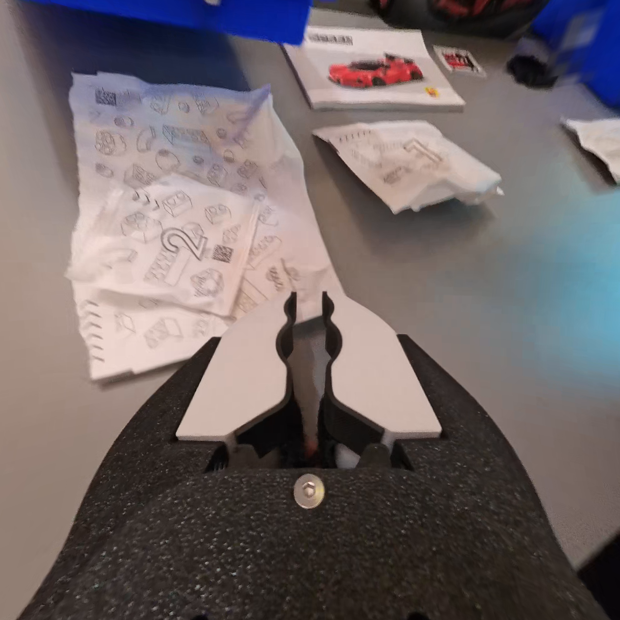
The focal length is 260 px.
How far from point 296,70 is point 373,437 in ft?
1.093

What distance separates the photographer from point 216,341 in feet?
0.306

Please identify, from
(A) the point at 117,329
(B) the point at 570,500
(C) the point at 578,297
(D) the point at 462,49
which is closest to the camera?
(A) the point at 117,329

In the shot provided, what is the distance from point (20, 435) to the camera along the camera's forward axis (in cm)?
11.5

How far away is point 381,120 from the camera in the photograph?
0.871ft

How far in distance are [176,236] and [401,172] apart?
0.166 meters

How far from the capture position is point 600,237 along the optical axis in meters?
0.272

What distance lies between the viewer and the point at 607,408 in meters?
0.192

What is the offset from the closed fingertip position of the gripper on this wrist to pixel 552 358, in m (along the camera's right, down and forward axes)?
(0.185, 0.045, 0.053)

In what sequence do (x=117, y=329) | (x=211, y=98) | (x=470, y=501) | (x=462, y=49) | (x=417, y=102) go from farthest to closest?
1. (x=462, y=49)
2. (x=417, y=102)
3. (x=211, y=98)
4. (x=117, y=329)
5. (x=470, y=501)

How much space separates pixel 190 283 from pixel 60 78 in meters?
0.201

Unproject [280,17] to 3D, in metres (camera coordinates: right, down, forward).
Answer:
(-0.018, -0.181, 0.161)

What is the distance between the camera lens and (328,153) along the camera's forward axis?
0.229 m

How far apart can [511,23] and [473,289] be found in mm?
496

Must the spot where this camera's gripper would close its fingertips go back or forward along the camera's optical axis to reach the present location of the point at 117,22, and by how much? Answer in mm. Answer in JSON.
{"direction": "forward", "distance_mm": 87}

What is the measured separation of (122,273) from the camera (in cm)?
14.3

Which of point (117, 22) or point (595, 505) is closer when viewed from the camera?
point (595, 505)

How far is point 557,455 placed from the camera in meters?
0.168

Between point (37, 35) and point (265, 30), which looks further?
point (37, 35)

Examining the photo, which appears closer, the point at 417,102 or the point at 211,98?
the point at 211,98

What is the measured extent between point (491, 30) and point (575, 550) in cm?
63.0

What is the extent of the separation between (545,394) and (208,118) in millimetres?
315

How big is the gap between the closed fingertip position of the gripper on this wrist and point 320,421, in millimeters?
71

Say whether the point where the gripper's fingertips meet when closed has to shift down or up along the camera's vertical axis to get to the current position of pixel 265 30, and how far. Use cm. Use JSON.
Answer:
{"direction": "up", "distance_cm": 17.0}

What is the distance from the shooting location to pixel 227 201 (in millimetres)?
174

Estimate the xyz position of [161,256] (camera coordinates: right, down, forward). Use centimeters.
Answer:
(-8.5, -3.1, 15.0)

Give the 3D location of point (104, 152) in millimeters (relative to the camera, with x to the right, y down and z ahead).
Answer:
(-131, -100, 166)
